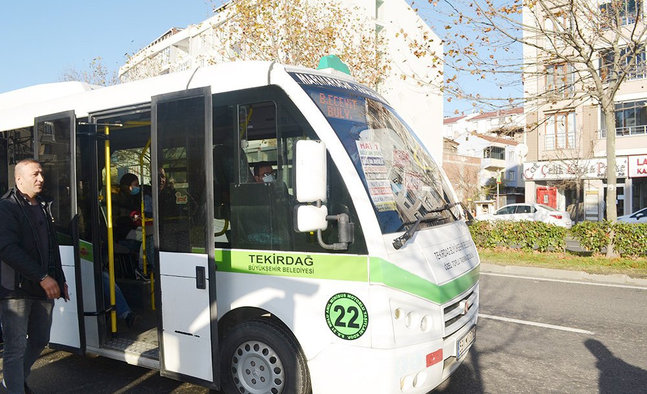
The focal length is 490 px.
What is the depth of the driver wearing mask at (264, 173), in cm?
406.6
